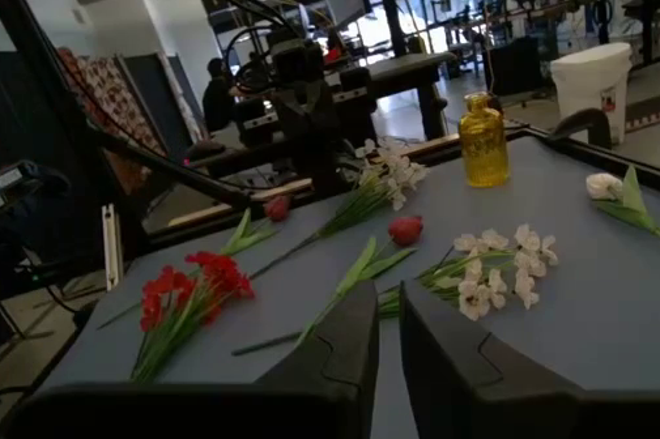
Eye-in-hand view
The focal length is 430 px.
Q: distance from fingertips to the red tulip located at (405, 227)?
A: 40.6 cm
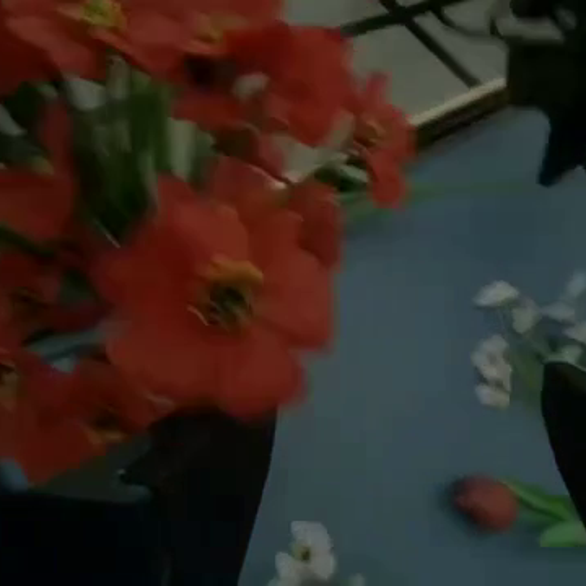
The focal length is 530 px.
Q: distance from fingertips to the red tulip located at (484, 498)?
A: 28.7 cm
